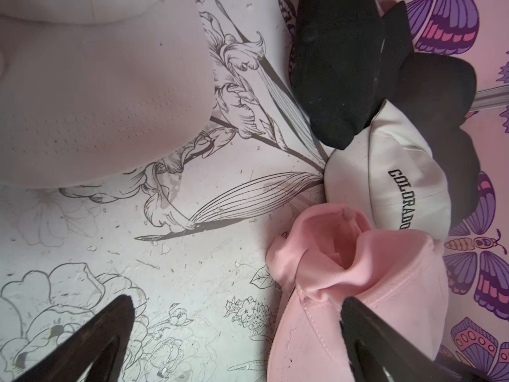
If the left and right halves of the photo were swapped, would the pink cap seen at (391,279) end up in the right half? No.
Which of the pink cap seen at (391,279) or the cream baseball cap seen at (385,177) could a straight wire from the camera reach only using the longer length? The cream baseball cap.
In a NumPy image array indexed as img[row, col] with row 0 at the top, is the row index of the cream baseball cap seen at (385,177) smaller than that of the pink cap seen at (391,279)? Yes.
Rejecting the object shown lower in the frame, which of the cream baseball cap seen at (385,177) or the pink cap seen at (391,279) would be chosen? The cream baseball cap.
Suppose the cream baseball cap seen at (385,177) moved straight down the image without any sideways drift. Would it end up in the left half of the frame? No.
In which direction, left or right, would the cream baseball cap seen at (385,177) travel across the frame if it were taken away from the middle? Right.
